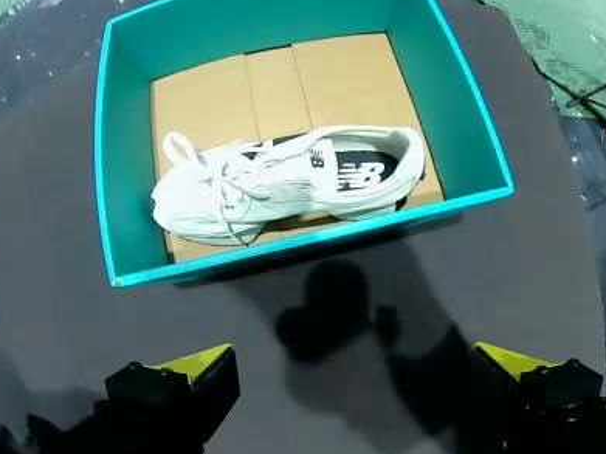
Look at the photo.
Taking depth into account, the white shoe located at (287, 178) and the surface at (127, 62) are 0.270 m apart.
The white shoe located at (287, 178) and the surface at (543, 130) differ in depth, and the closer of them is the white shoe located at (287, 178).
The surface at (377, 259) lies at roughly 0.385 m from the camera.
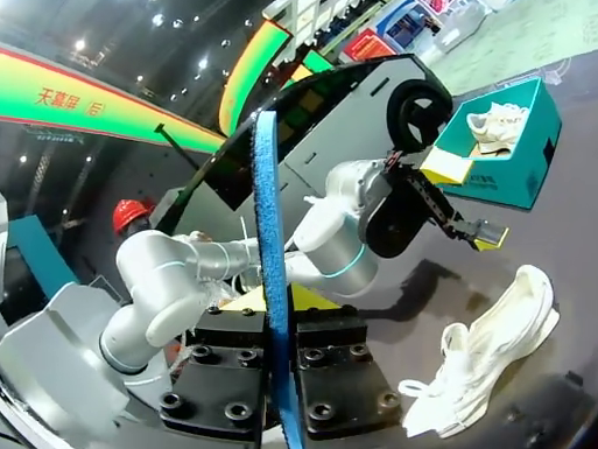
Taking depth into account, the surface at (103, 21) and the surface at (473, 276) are 6.391 m apart.
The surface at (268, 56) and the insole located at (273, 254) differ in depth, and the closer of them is the insole located at (273, 254).
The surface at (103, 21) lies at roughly 2.487 m from the camera.
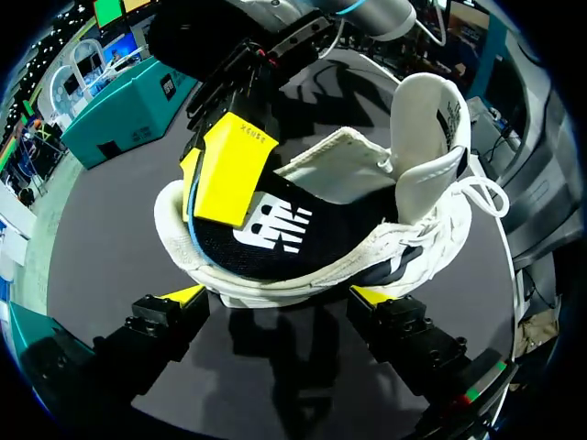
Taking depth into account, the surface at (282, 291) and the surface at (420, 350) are 0.074 m apart.
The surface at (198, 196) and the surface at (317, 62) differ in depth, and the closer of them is the surface at (198, 196).
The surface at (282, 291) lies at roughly 0.099 m from the camera.
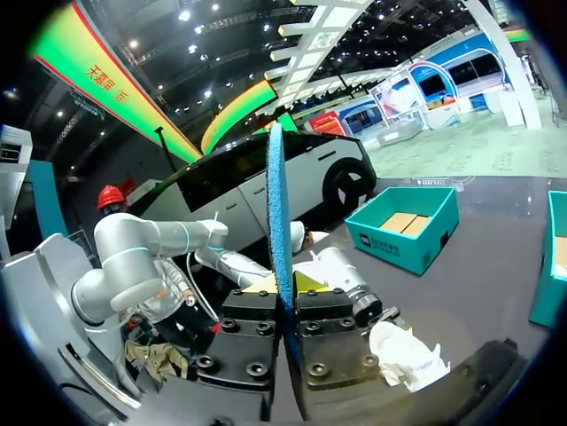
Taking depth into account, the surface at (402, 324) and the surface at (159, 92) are 7.457 m apart.
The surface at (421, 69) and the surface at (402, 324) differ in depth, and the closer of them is the surface at (402, 324).
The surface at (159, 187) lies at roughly 2.397 m from the camera.
